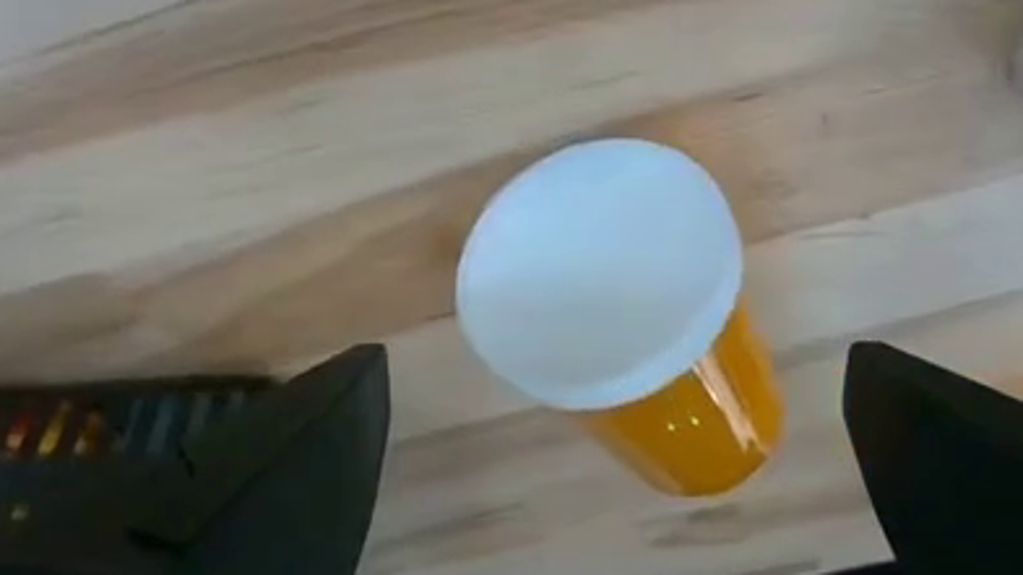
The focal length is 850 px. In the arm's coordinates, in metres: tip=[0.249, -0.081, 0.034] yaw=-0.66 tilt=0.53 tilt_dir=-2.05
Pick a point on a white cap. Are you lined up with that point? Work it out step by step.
White cap: pixel (597, 274)
Going straight down, the gripper lands at: (593, 210)
Error right in the image: about 0.000 m
Error up in the image: about -0.006 m
Image right, in the arm's axes = (cos(yaw), sin(yaw)) = (cos(-0.66), sin(-0.66)) = (0.790, -0.613)
Image up, in the arm's axes = (-sin(yaw), cos(yaw)) = (0.613, 0.790)
Move = error right * image right + error up * image up = 0.000 * (0.790, -0.613) + (-0.006) * (0.613, 0.790) = (-0.004, -0.005) m
Target = tip + move = (0.249, -0.081) + (-0.004, -0.005) = (0.245, -0.086) m
Length of the move = sqrt((-0.004)^2 + (-0.005)^2) = 0.006 m
Lined up (within 0.02 m)? 0.006 < 0.02, so yes
